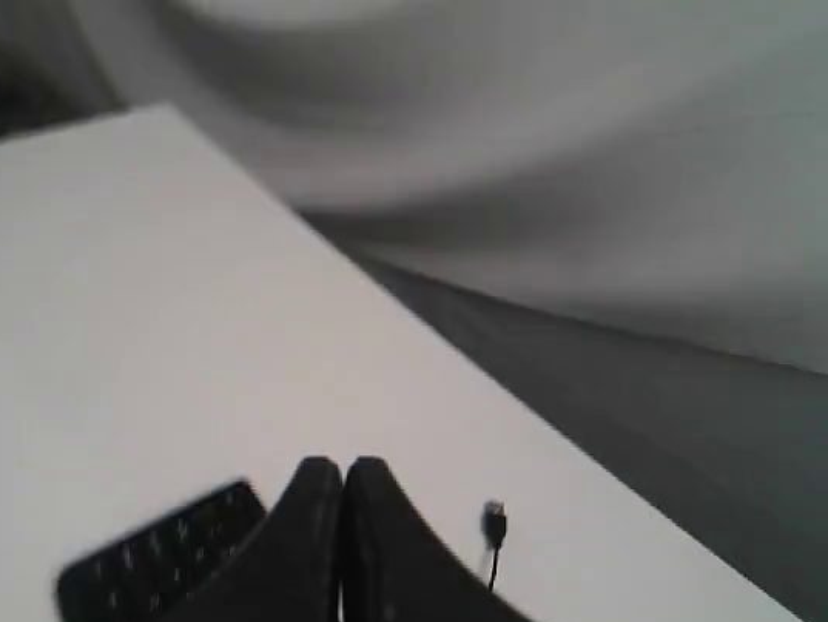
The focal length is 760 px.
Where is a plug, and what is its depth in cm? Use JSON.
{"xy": [497, 523], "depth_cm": 55.2}
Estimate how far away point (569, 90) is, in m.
0.686
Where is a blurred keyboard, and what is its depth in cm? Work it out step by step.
Pixel: (158, 564)
Opposite edges: (60, 621), (262, 506)
Span in pixels = √((262 - 60)² + (621 - 506)²) = 232 px
Physical span ≈ 14.6 cm
Distance = focal length × physical span / span in pixels = 760 × 14.6 / 232 = 47.8 cm
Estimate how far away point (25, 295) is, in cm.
69.9
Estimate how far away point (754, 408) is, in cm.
70.9
